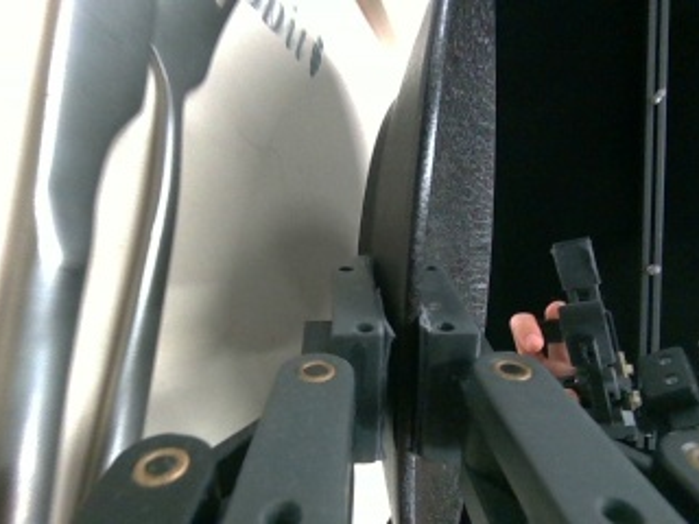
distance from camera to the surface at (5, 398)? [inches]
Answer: Approximately 2.9 in.
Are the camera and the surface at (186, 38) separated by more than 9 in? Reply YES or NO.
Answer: NO
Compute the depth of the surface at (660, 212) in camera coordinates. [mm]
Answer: The depth is 1012 mm.
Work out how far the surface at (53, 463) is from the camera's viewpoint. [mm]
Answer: 82 mm.
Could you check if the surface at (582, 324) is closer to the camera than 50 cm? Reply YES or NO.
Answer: YES
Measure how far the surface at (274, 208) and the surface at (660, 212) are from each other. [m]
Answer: roughly 1.101 m
